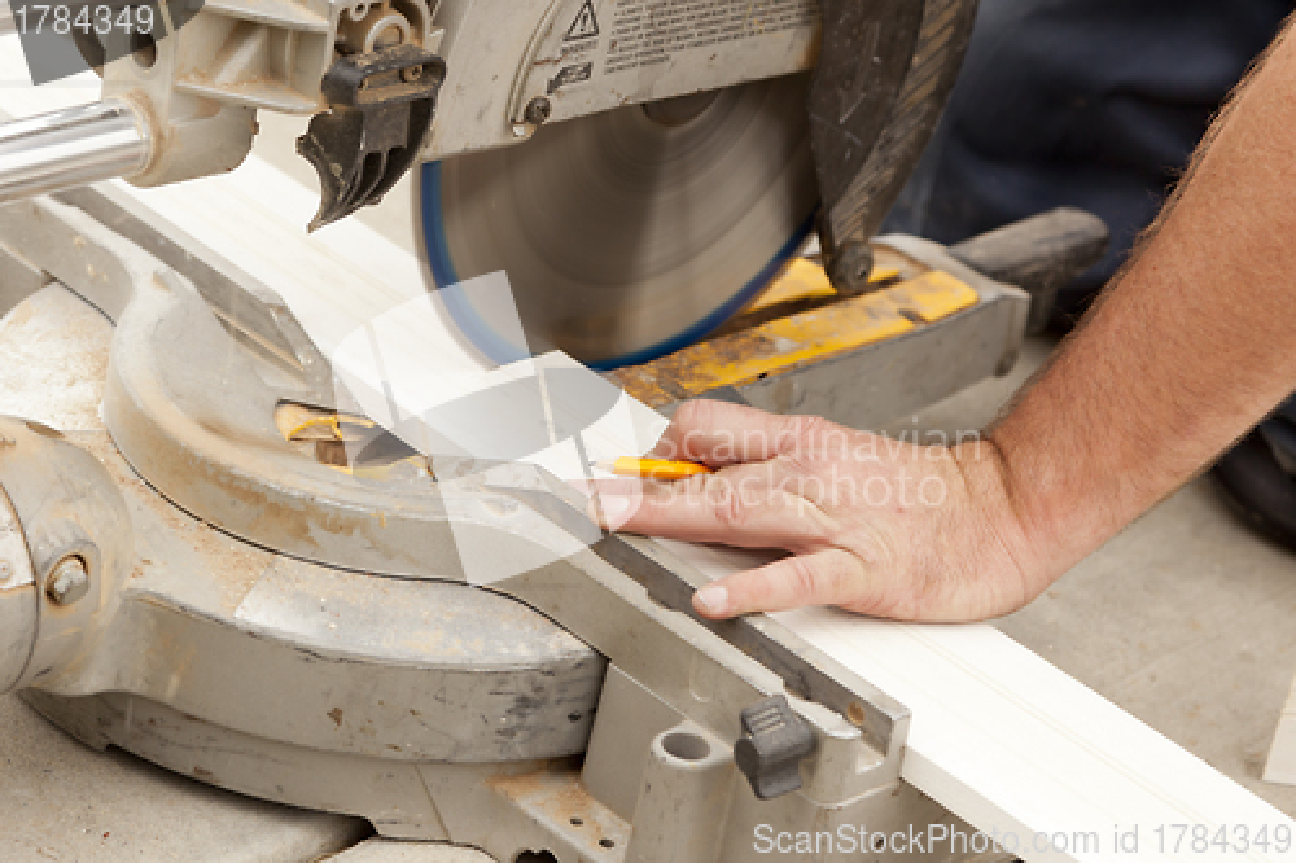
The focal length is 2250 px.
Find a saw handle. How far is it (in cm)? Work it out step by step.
Location: (1038, 255)
Endpoints: (968, 265), (1108, 239)
Size in the image = √((1108 - 968)² + (265 - 239)²) = 142 px
True size ≈ 8.1 cm
Depth = focal length · true size / size in the image = 2250 · 8.1 / 142 = 128.3 cm
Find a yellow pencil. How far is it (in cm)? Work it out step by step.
Location: (654, 467)
Endpoints: (594, 465), (711, 470)
Size in the image = √((711 - 594)² + (470 - 465)²) = 117 px
True size ≈ 4.8 cm
Depth = focal length · true size / size in the image = 2250 · 4.8 / 117 = 92.3 cm
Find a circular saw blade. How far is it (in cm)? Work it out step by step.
Location: (628, 221)
Endpoints: (436, 278), (810, 169)
Size in the image = √((810 - 436)² + (278 - 169)²) = 390 px
True size ≈ 19.0 cm
Depth = focal length · true size / size in the image = 2250 · 19.0 / 390 = 109.6 cm
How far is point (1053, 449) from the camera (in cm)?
94.0
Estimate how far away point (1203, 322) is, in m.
0.901
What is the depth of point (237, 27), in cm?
85.2
